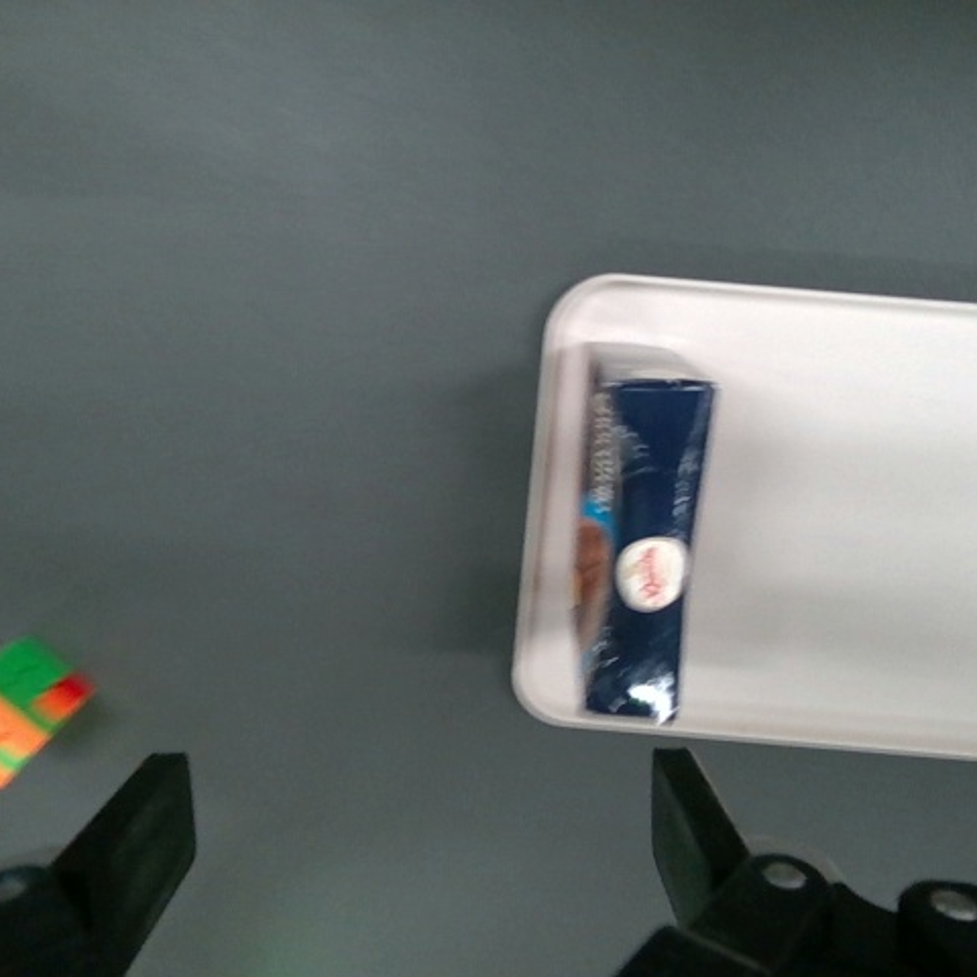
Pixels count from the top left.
From where the fingers are now, what move reaches the cookie box at (648, 550)? Give all three directions. Answer in meters. Answer in JSON. Count right and up and forward as positive. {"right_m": 0.086, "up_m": 0.003, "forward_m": 0.169}
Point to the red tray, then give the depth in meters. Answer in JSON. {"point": null, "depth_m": null}
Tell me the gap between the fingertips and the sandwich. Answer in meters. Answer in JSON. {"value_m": null}
Give the pixel coordinates of the tray. Answer in JSON. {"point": [876, 511]}
